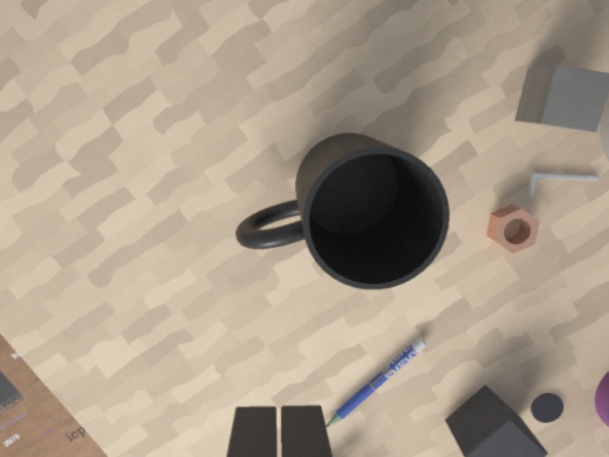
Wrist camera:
**gripper to the mug @ <359, 213>: go left or go right?**
right

**Do we move right or left to line up with the cube @ <492, 428>?**
right

**Starting from the current fingertip position, how should the arm move in the gripper frame to reach the cube @ <563, 97> in mm?**
159 mm right, 78 mm up, 180 mm forward

**What's the spacing between the jaw tips and the nut @ <524, 233> in mm?**
about 260 mm

**Distance between end-effector fingertips and the coin @ <546, 408> in mm?**
about 316 mm

**Pick whichever of the surface at <596, 416> and the hex key @ <557, 177> is closer to the fingertips.**
the hex key @ <557, 177>

**My hand camera: how far up or down to the mug @ <359, 213> from my aim in mm?**
6 mm up

**move needed by the fingertips to reach the surface at <589, 181>, gripper frame
(Unit: mm)**
201 mm right, 26 mm up, 212 mm forward

